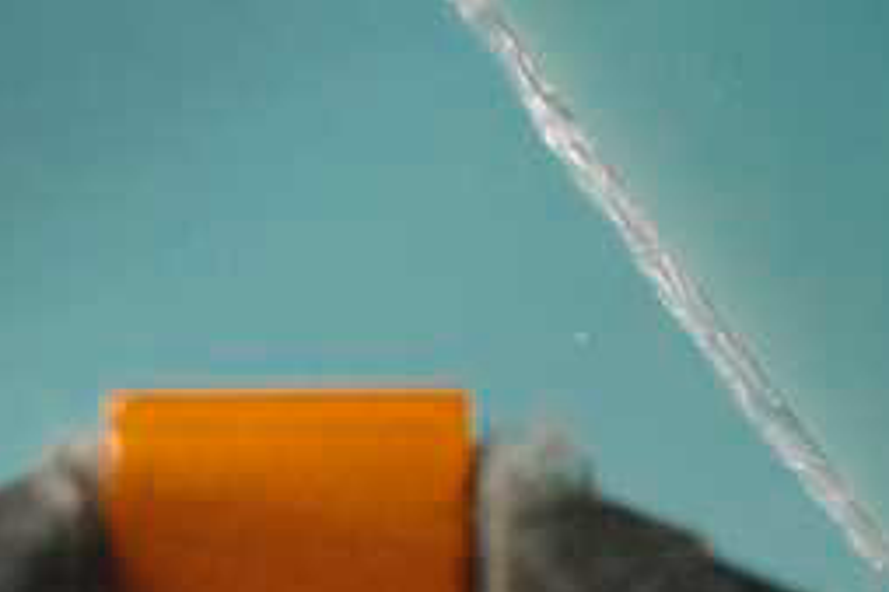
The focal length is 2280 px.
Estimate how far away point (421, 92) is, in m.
0.323
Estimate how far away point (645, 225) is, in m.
0.320
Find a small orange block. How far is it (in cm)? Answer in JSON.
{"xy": [288, 527], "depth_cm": 14.0}
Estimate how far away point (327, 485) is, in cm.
14.0
